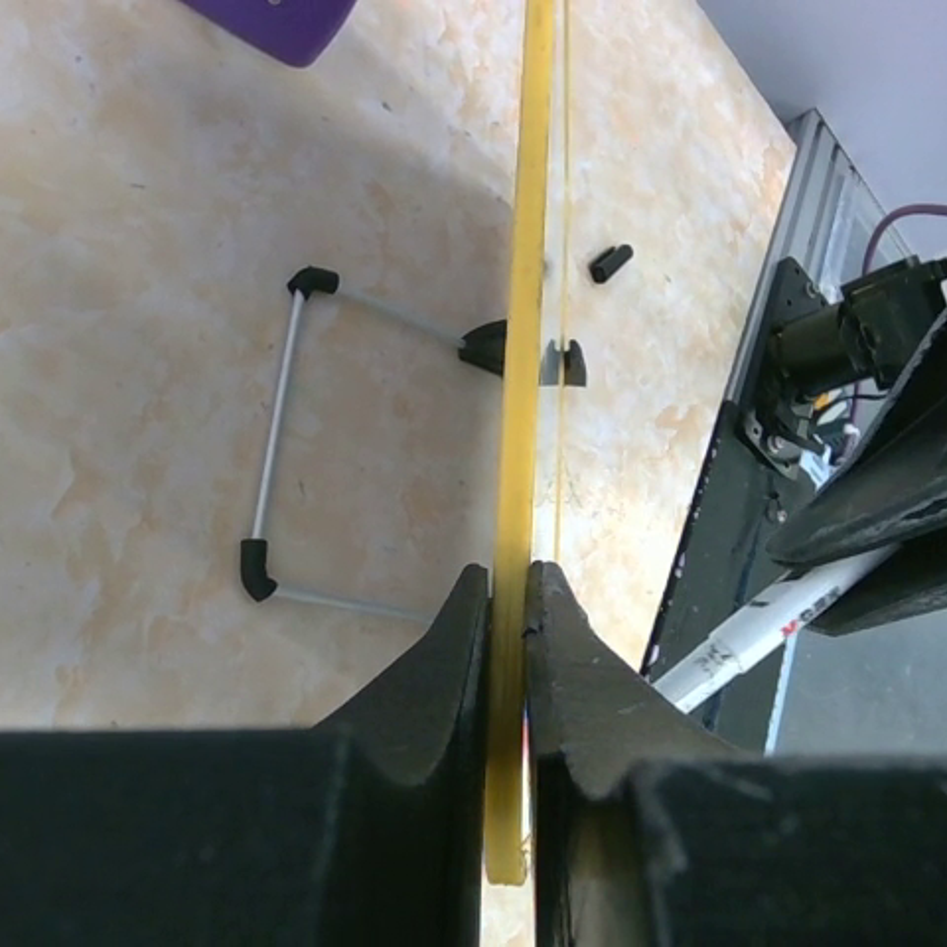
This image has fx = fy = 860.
### Robot, how far are your fingertips from the purple block in meters? Tell me briefly.
Distance is 0.36 meters.

